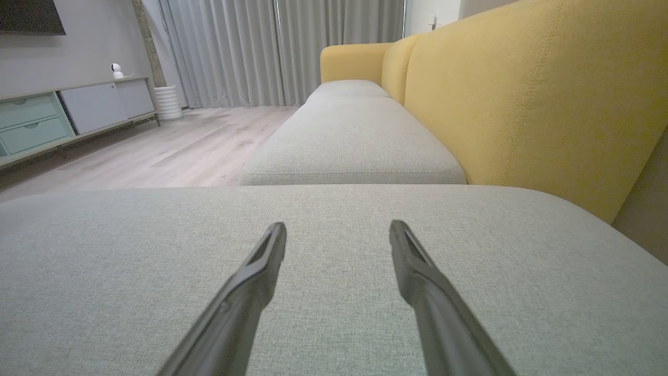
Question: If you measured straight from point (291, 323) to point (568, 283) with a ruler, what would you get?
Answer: 252 mm

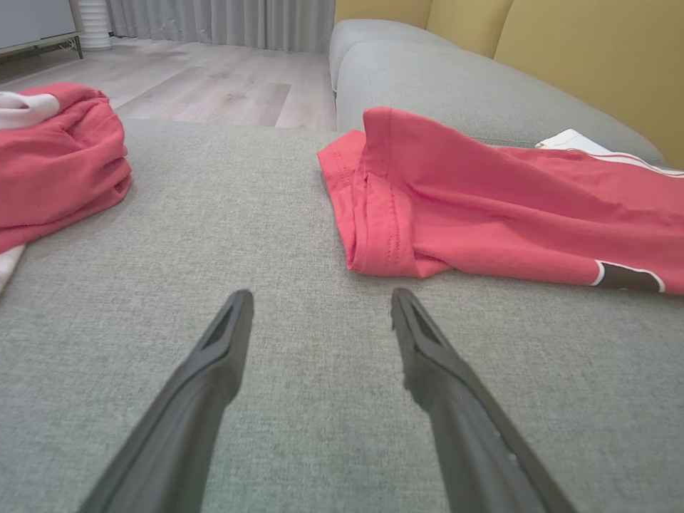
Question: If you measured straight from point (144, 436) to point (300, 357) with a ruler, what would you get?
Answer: 94 mm

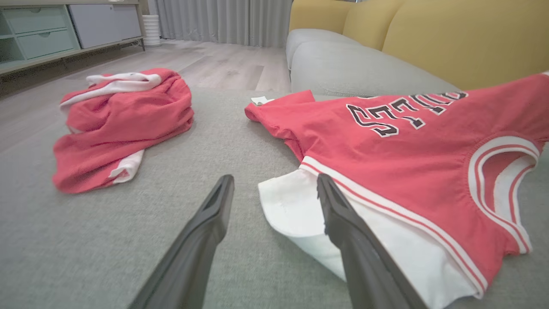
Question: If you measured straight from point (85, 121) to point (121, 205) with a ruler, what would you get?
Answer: 102 mm

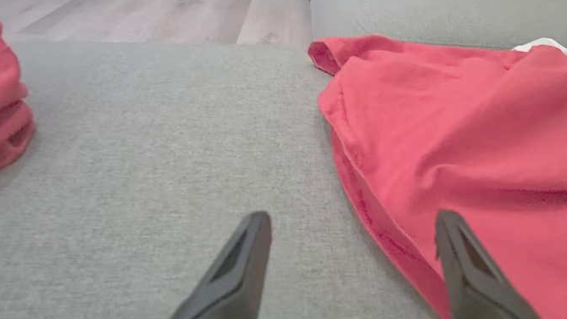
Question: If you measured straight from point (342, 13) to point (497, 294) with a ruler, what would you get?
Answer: 704 mm

